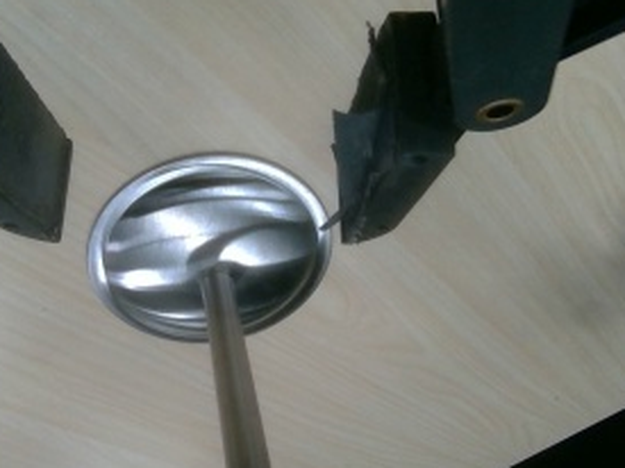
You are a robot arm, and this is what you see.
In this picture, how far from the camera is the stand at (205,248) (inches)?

11.1 inches

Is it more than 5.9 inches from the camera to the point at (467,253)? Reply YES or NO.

YES

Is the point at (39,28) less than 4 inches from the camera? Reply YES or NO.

NO

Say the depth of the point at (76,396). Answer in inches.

13.3 inches

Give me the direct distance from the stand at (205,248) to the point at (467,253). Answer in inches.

7.1 inches

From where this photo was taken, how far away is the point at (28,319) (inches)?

11.3 inches

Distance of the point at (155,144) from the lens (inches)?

9.7 inches

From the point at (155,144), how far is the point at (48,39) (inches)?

2.6 inches

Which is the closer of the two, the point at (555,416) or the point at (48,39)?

The point at (48,39)

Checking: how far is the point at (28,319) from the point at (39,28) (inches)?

7.0 inches

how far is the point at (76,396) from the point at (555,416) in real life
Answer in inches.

18.1 inches

